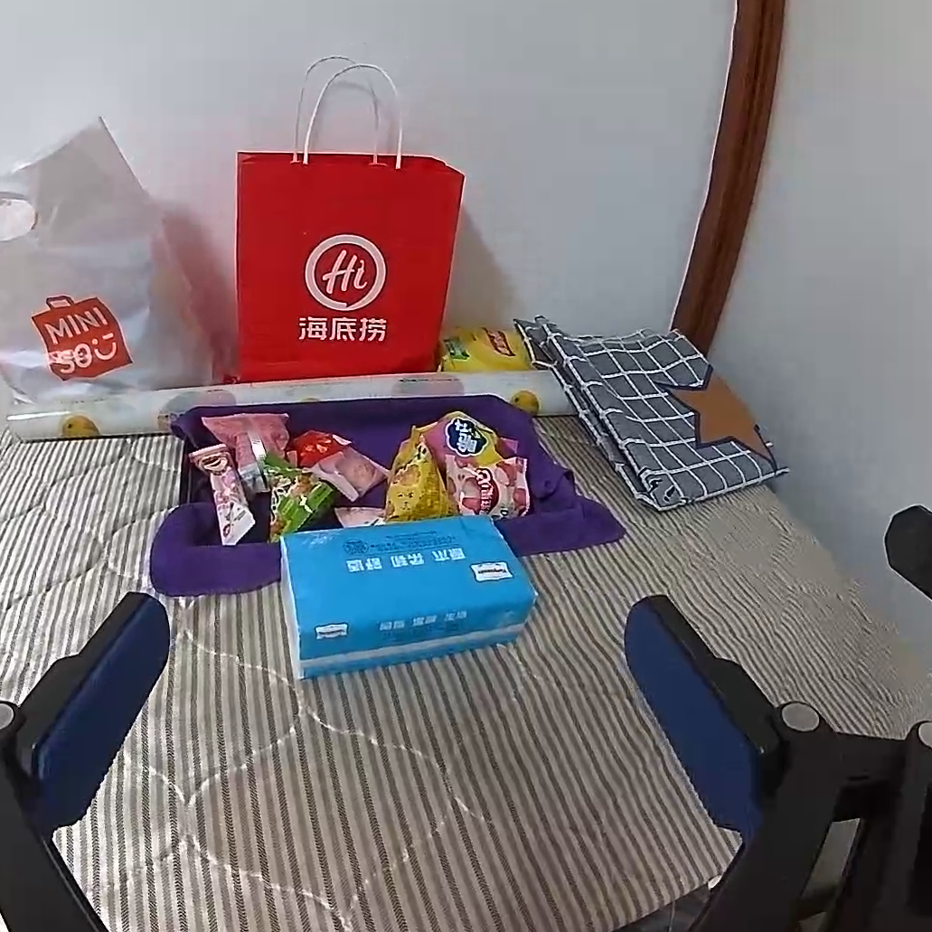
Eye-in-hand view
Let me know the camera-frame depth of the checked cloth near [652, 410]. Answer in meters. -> 0.63
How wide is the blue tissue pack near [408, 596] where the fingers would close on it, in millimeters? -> 93
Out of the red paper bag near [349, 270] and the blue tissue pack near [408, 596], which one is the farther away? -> red paper bag
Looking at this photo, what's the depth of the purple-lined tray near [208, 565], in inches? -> 15
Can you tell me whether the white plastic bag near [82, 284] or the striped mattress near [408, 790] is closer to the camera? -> striped mattress
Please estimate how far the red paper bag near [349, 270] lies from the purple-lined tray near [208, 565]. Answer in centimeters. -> 34
